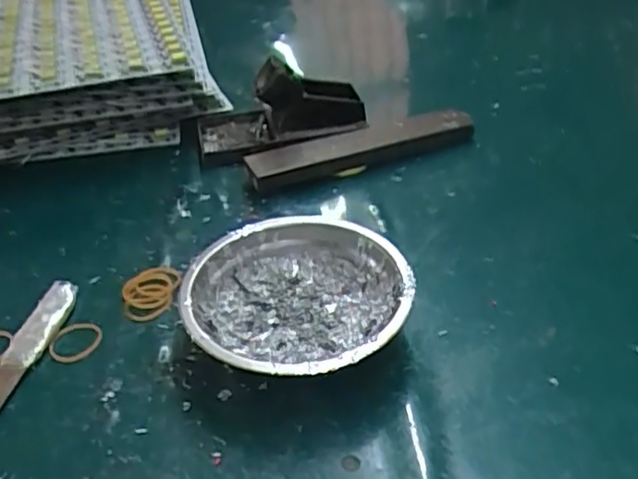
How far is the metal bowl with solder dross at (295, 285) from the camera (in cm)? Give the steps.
Edges: (178, 295), (415, 295)
Physical span ≈ 13.7 cm
Apparent span = 415 - 178 = 237 px
Focal length ≈ 630 px
Depth = focal length * physical span / apparent span = 630 * 13.7 / 237 = 36.4 cm
